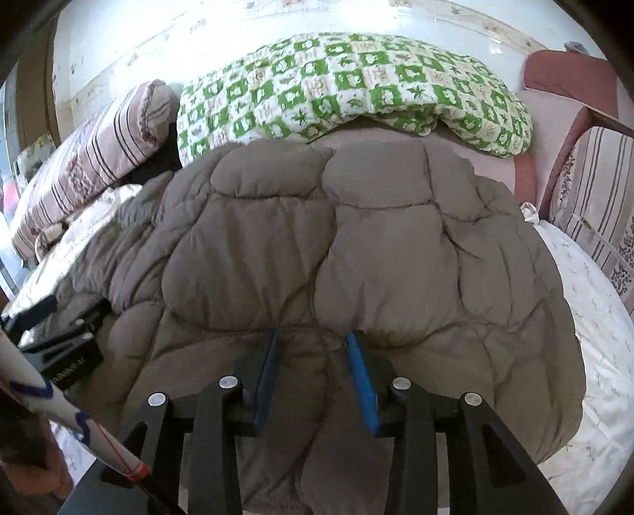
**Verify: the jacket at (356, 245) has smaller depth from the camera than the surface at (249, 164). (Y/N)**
Y

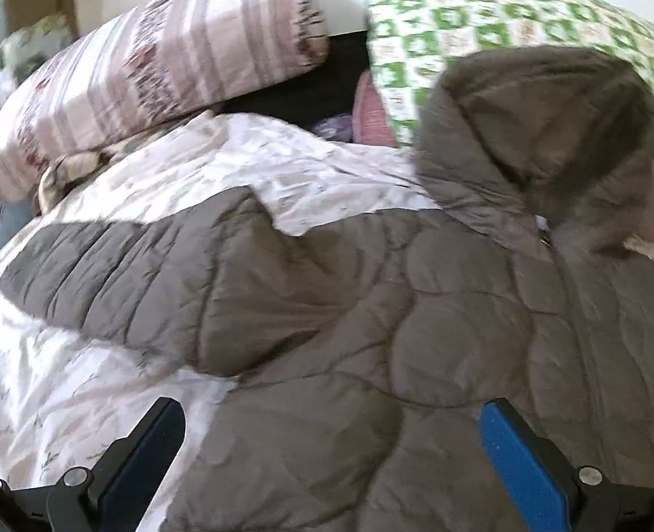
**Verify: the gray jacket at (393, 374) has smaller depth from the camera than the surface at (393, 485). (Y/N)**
N

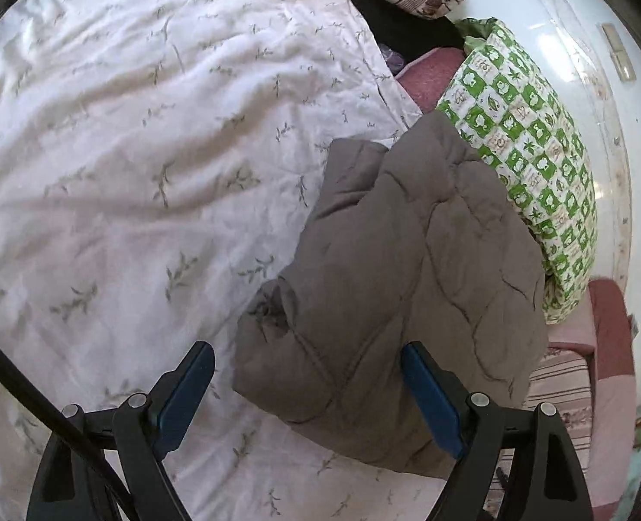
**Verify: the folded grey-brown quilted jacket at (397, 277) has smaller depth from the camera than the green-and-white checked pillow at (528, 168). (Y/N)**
Y

